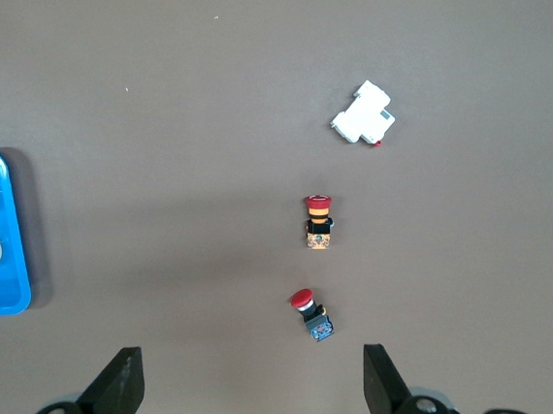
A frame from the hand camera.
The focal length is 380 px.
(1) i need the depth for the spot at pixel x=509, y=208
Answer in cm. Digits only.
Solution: 56.7
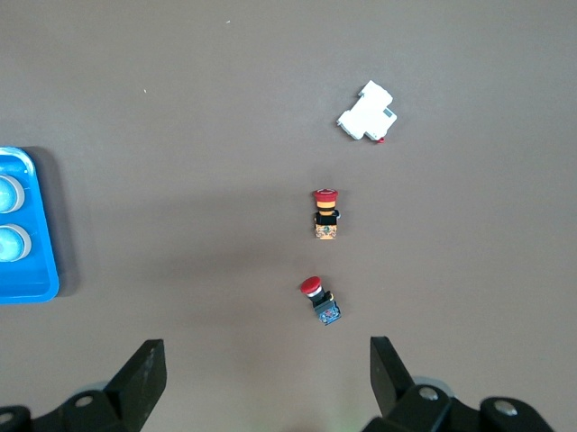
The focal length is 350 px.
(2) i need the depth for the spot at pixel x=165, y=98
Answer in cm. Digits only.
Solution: 54.7
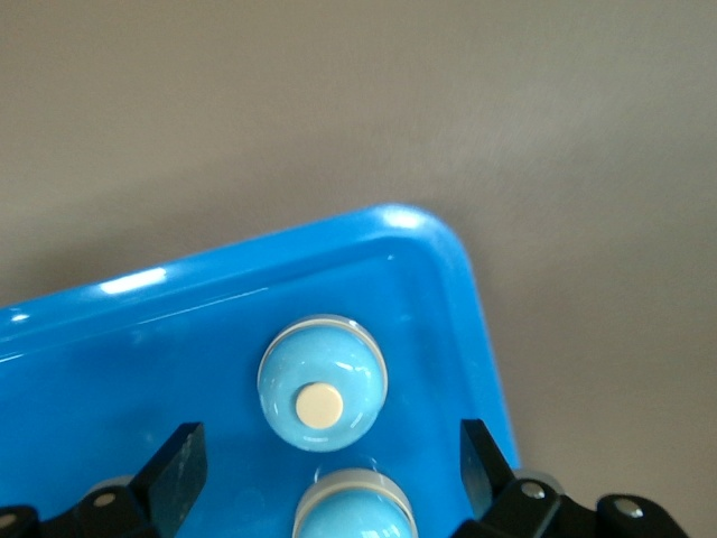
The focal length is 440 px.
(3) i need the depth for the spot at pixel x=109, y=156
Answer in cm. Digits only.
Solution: 22.0
